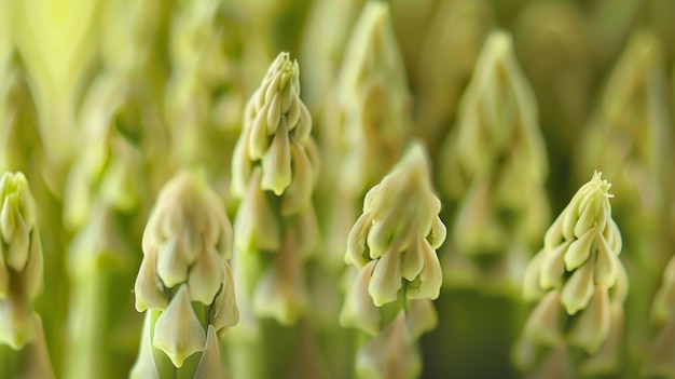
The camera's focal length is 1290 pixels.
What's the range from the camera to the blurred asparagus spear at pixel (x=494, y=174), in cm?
21.2

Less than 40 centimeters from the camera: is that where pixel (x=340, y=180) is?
Yes

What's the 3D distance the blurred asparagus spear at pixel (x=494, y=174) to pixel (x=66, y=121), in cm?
7.4

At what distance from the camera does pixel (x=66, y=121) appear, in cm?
22.3

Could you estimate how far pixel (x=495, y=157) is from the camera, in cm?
21.2

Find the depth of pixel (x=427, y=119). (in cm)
22.1

